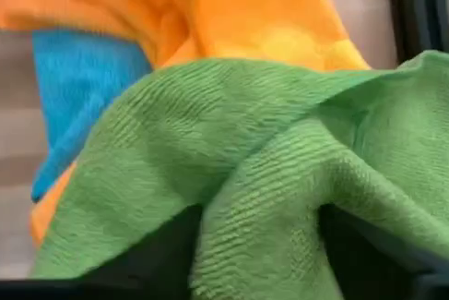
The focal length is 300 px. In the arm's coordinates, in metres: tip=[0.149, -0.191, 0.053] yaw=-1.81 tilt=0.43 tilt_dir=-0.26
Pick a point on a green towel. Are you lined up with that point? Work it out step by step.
Green towel: pixel (259, 198)
Where the gripper would land: (265, 218)
Offset right in the picture ≈ -0.004 m
Offset up in the picture ≈ 0.007 m
Picture right, in the arm's axes = (cos(yaw), sin(yaw)) = (cos(-1.81), sin(-1.81)) = (-0.237, -0.972)
Picture up, in the arm's axes = (-sin(yaw), cos(yaw)) = (0.972, -0.237)
Move = offset right × picture right + offset up × picture up = -0.004 × (-0.237, -0.972) + 0.007 × (0.972, -0.237) = (0.008, 0.002) m
Target = tip + move = (0.149, -0.191) + (0.008, 0.002) = (0.157, -0.189) m
Distance to move = √(0.008² + 0.002²) = 0.008 m
Lined up (within 0.02 m)? 0.008 < 0.02, so yes
